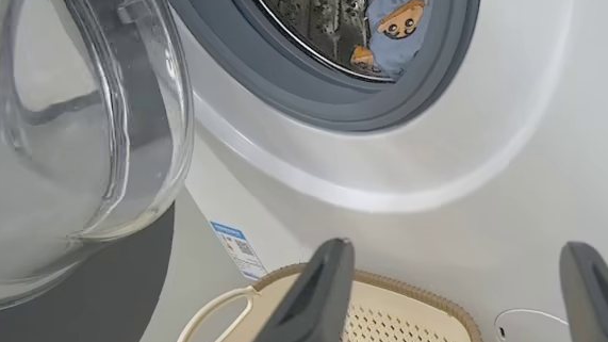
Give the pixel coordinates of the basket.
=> (x=441, y=320)
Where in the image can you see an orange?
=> I can't see the orange here.
